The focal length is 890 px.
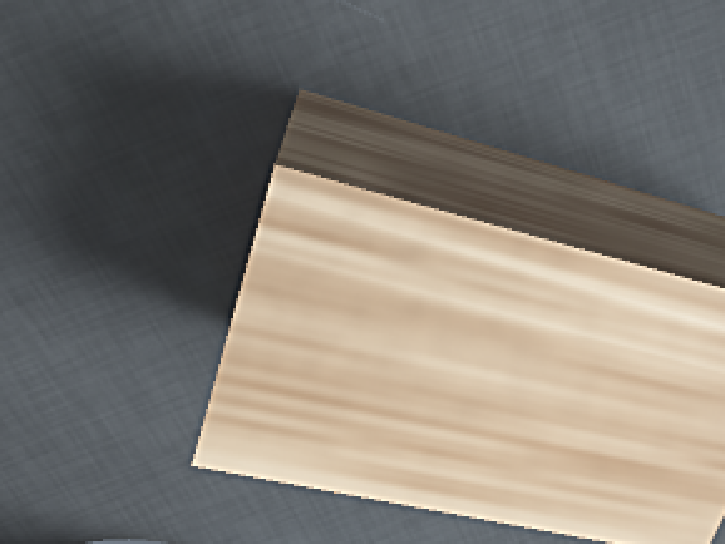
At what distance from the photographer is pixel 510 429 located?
0.15m

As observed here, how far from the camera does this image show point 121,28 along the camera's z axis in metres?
0.17

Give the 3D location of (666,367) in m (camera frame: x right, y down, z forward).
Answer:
(0.052, 0.017, 0.148)

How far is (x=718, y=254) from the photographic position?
15.9 cm

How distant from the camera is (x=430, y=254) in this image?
140 mm

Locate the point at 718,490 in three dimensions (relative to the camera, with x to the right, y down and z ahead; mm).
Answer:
(65, 41, 159)

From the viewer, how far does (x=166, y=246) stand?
0.626 ft

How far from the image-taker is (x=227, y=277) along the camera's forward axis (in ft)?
0.64

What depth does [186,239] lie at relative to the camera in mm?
190

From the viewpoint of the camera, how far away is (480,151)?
17.4 centimetres
